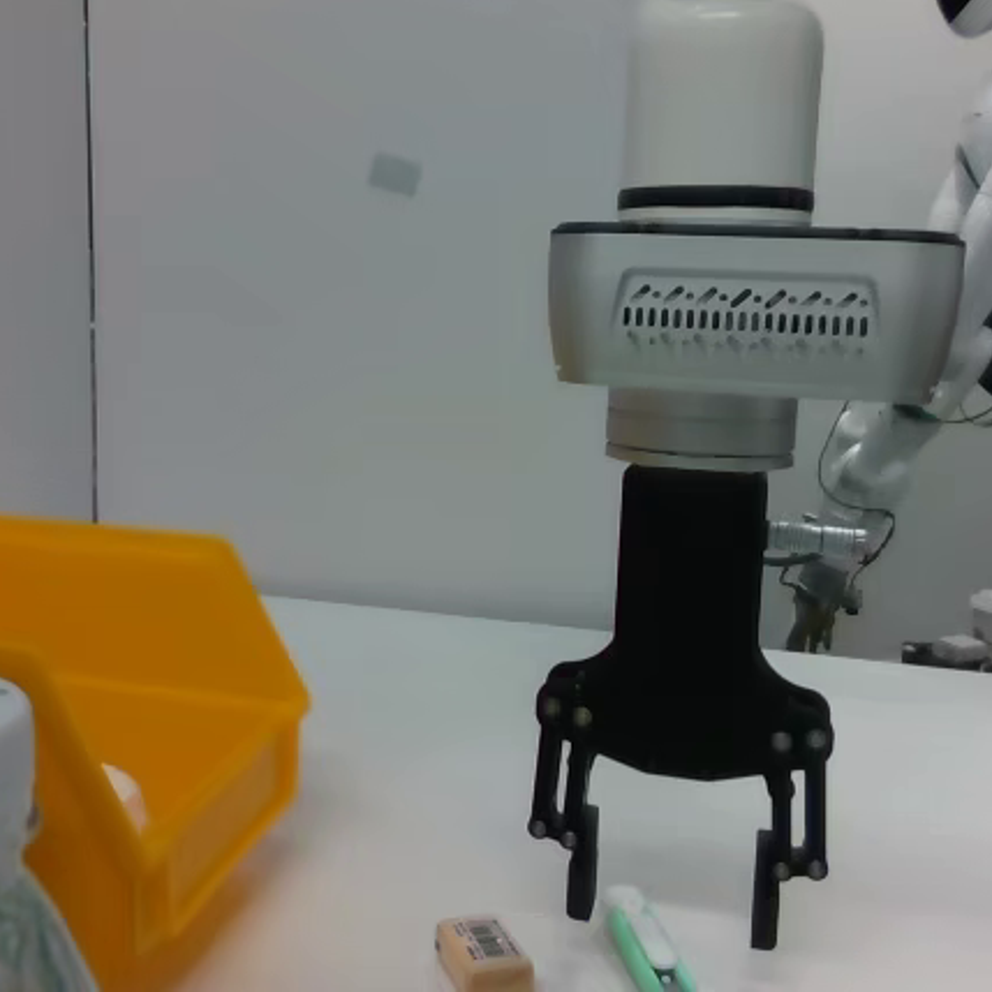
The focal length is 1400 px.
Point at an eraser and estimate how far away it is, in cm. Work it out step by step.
Pixel: (484, 958)
Opposite edges: (438, 953), (523, 953)
Apparent size = 523 - 438 = 85 px
True size: about 2.9 cm
Depth = focal length * true size / apparent size = 1400 * 2.9 / 85 = 47.8 cm
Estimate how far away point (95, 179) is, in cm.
89.1
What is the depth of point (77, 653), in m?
0.554
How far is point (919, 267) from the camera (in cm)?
40.3
